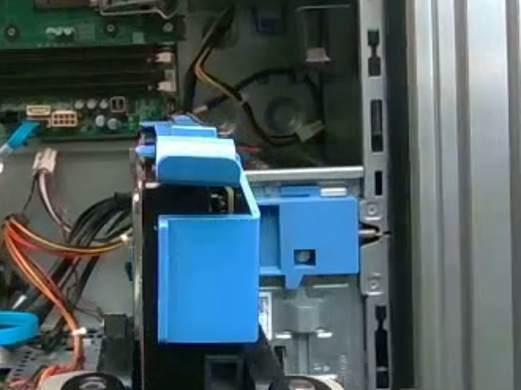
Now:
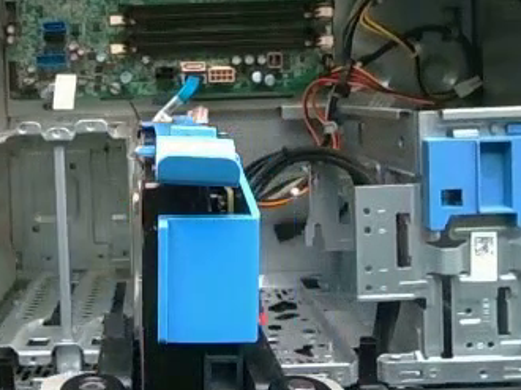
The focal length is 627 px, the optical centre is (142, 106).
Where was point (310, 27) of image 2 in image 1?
[150, 72]
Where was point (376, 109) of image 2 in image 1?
hidden
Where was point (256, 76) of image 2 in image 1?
[99, 120]
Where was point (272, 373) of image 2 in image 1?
on the gripper
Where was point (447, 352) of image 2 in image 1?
out of view
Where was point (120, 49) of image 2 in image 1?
out of view
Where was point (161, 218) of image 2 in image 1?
on the gripper
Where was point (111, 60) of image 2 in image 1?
out of view
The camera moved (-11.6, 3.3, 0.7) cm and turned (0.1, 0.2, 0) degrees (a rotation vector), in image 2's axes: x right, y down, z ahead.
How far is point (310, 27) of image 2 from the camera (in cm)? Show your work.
In image 1: (150, 72)
Lens distortion: small
With the camera's turn undone = (150, 72) rotated by (-0.1, -0.2, 0) degrees = (148, 73)
Disparity in x = 148 - 310 = -162 px
Pixels from centre = 148 - 142 = 6 px
Depth = (focal length × move right - pixels from centre × move ahead) / disparity = (627 × (-11.6) - 6 × 0.7) / (-162) = (-7273.2 - 4.2) / (-162) = -7277.4 / (-162) = 44.9 cm
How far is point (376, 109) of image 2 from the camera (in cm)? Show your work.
In image 1: hidden, so can't triangulate
Estimated depth ≈ 36.5 cm
